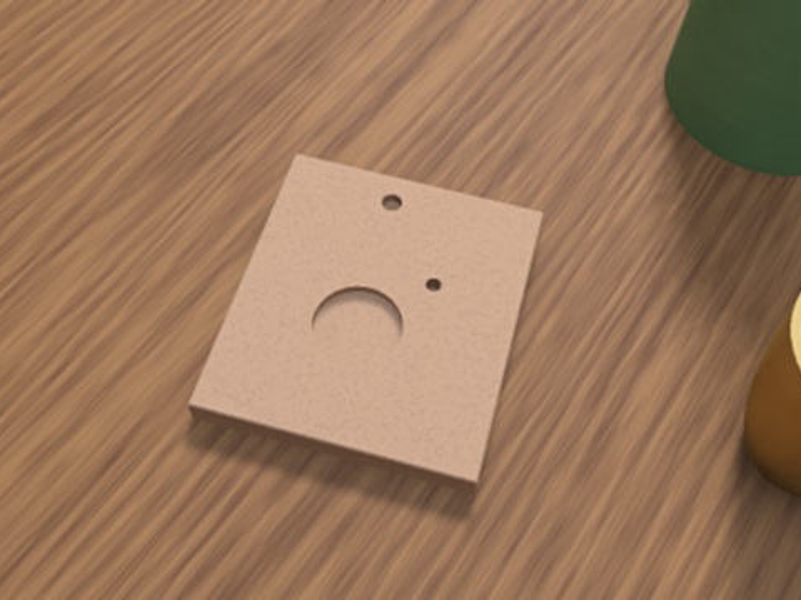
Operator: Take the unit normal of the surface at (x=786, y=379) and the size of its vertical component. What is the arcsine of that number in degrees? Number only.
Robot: 1
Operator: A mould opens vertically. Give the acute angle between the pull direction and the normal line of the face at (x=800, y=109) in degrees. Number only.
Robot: 90
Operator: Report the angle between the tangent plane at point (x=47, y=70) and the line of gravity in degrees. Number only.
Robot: 90
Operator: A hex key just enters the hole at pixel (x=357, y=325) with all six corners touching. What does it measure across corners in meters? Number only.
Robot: 0.03
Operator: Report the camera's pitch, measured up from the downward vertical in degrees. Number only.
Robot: 31
